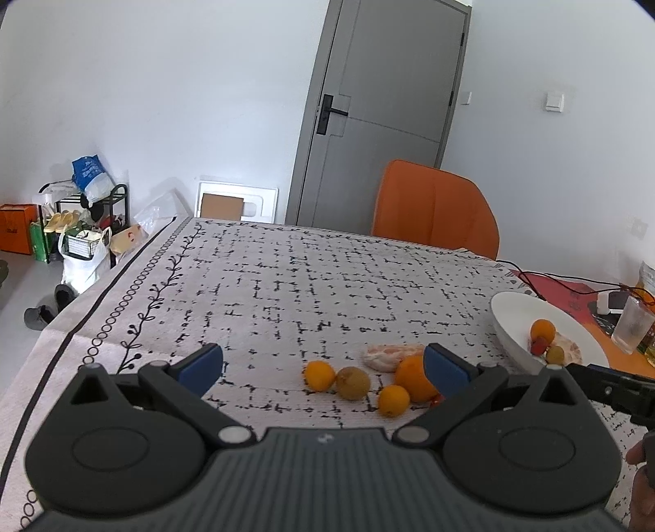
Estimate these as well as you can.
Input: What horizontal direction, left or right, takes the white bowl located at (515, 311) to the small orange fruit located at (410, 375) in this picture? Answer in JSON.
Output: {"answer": "left"}
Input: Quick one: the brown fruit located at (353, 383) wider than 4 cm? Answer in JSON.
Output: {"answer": false}
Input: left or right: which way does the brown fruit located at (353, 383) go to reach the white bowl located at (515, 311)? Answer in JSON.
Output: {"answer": "right"}
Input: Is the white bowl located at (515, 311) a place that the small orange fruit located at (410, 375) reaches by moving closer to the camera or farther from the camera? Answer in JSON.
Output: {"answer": "farther"}
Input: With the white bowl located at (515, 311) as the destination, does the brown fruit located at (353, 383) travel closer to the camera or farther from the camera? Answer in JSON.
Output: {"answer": "farther"}
